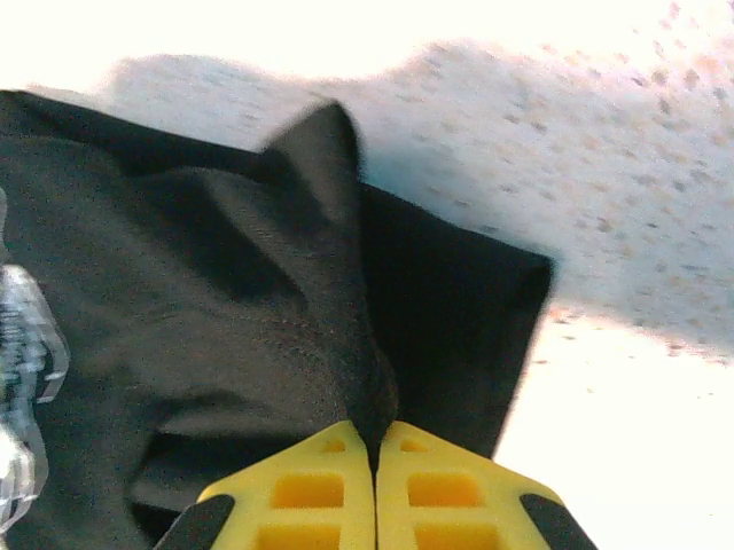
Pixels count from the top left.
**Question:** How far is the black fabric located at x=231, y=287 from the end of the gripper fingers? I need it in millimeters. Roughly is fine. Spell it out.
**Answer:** eighty-eight millimetres

